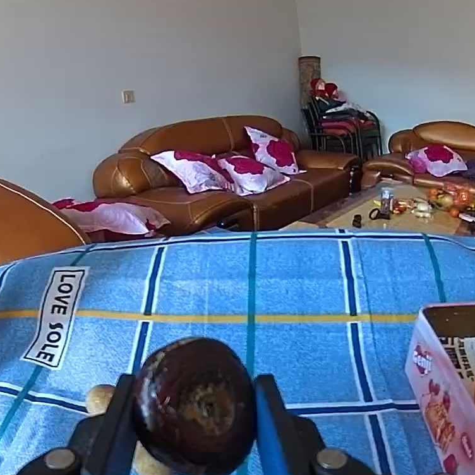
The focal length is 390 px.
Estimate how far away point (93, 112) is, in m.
2.298
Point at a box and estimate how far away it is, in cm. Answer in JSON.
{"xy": [447, 412], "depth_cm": 16.7}
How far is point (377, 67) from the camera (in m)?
3.339
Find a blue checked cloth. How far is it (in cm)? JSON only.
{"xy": [270, 286], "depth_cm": 29.4}
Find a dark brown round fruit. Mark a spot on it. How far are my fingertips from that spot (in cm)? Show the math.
Where the fingertips would meet: pixel (194, 388), depth ≈ 13.1 cm
Dark brown round fruit: pixel (196, 417), depth ≈ 9.7 cm
Ahead = object depth - fingertip depth = 9.7 - 13.1 = -3.4 cm
Right of the fingertips ≈ 0.0 cm
Down from the fingertips ≈ -0.1 cm
Distance = √(ahead² + right² + down²) = √((-3.4)² + 0.0² + (-0.1)²) = 3.4 cm
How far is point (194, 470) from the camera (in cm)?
9.8
